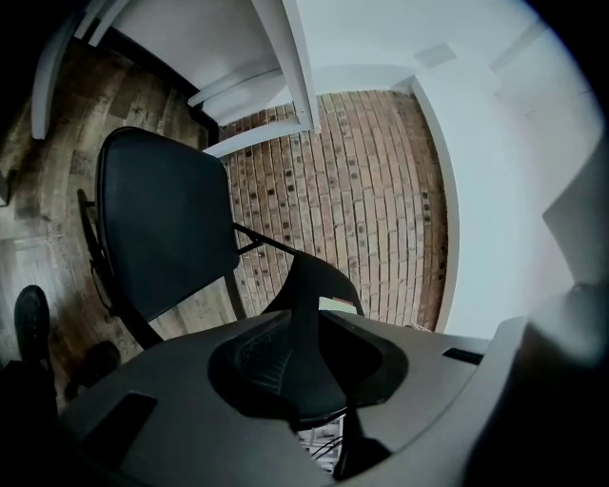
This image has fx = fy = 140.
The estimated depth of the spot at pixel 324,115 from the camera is 26 inches.
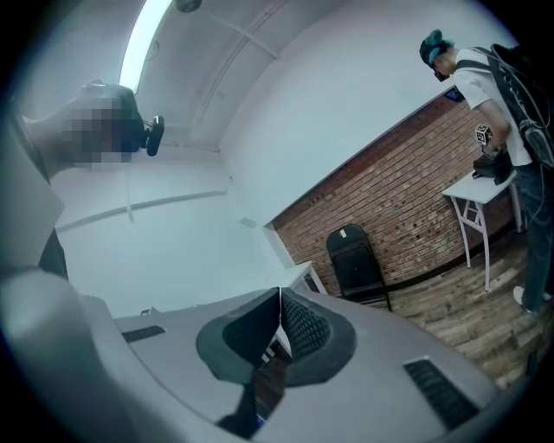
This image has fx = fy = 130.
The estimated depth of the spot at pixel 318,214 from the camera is 54 inches.
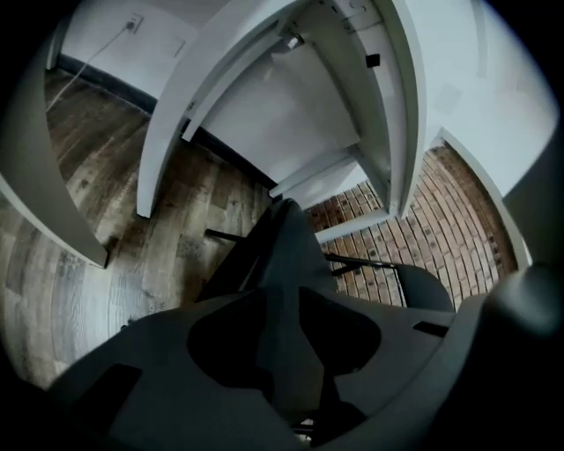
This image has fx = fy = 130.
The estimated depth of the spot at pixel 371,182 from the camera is 22 inches.
